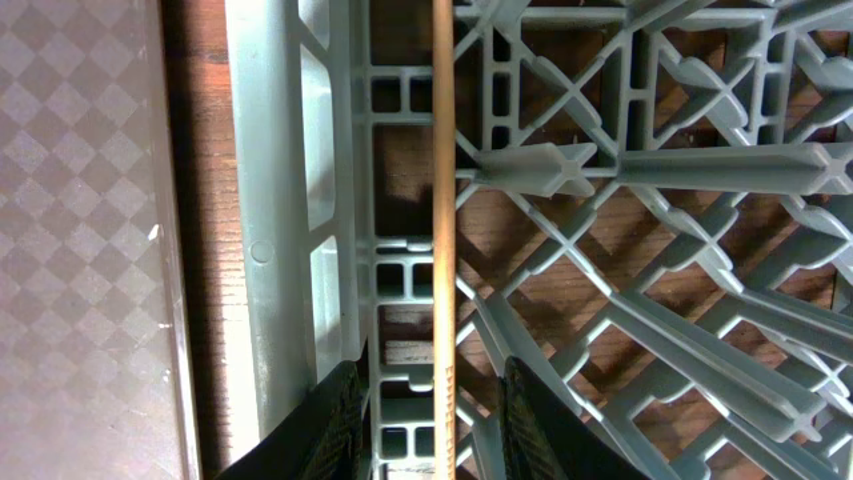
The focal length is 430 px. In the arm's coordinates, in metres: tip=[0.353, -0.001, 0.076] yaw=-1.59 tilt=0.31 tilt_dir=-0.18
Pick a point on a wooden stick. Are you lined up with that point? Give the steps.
Wooden stick: pixel (448, 264)
Spot straight below the gripper: (413, 309)
Error right in the image ≈ 0.012 m
Error up in the image ≈ 0.018 m
Image right, in the arm's axes = (cos(yaw), sin(yaw)) = (cos(-1.59), sin(-1.59)) = (-0.019, -1.000)
Image up, in the arm's axes = (-sin(yaw), cos(yaw)) = (1.000, -0.019)
Move = error right × image right + error up × image up = 0.012 × (-0.019, -1.000) + 0.018 × (1.000, -0.019) = (0.018, -0.012) m
Target = tip + move = (0.353, -0.001) + (0.018, -0.012) = (0.371, -0.013) m
Distance to move = √(0.018² + (-0.012)²) = 0.022 m
Lined up (within 0.02 m)? 0.022 ≥ 0.02, so no
